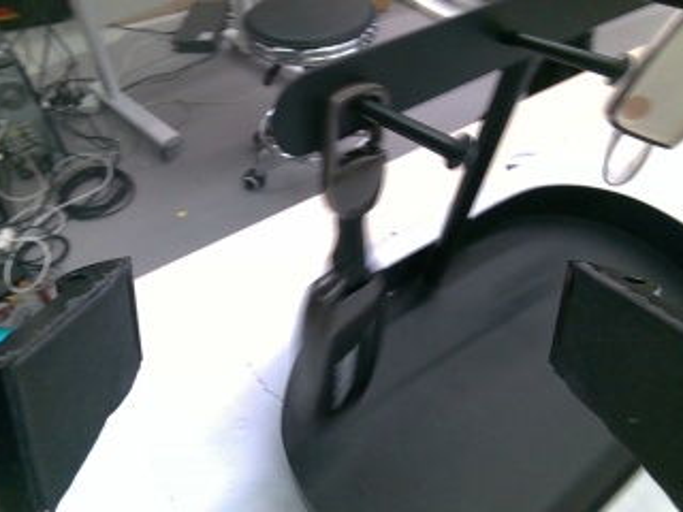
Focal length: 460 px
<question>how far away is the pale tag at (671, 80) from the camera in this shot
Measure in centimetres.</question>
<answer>23.4</answer>
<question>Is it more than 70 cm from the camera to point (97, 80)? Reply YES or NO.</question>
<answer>YES</answer>
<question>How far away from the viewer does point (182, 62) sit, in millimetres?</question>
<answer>1833</answer>
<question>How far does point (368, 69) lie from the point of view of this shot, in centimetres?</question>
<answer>13.4</answer>
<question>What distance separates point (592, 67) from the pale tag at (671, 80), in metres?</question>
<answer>0.125</answer>
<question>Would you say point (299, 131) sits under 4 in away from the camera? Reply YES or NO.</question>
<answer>NO</answer>
